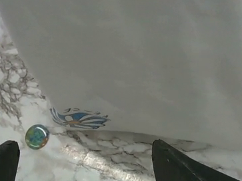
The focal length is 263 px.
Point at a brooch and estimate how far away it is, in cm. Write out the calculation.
Position in the image: (38, 137)
Opposite edges: (37, 124), (37, 149)
Size in pixels = 149 - 124 = 25 px
Physical size ≈ 4.3 cm
Depth = focal length * physical size / size in pixels = 263 * 4.3 / 25 = 45.2 cm
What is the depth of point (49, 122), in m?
0.461
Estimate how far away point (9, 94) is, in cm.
51.9
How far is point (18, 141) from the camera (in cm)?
46.7
